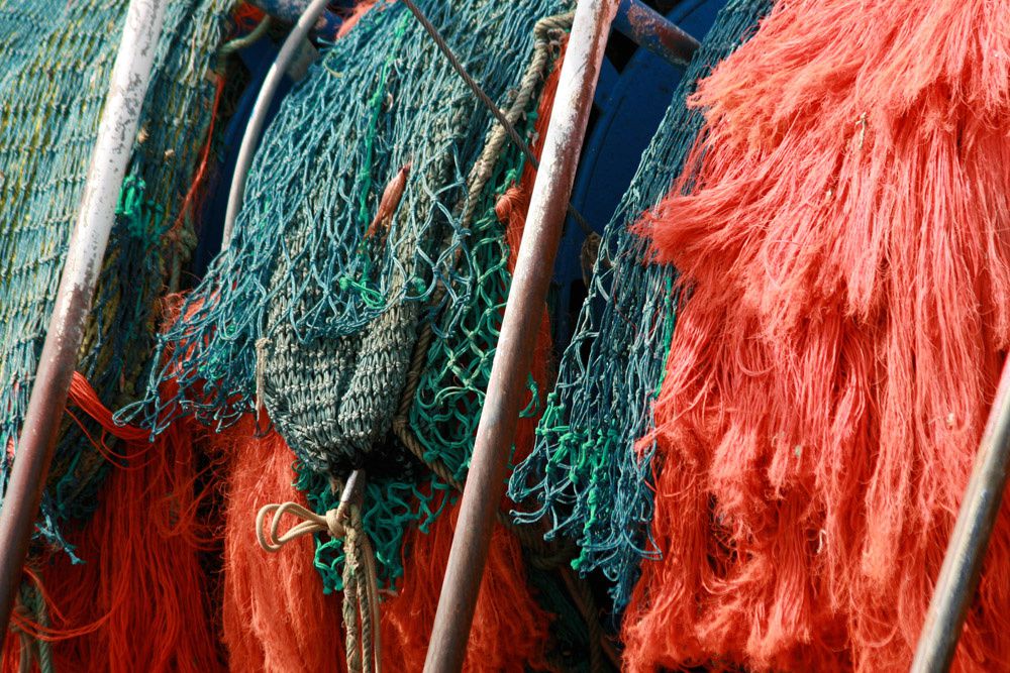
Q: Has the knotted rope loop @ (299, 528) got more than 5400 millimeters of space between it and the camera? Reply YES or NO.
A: NO
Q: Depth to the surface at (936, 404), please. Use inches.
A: 90.2 inches
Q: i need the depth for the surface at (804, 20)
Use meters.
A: 2.617 meters
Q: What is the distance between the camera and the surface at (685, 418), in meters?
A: 2.493 meters
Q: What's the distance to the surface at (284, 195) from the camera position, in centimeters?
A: 299.2 centimeters
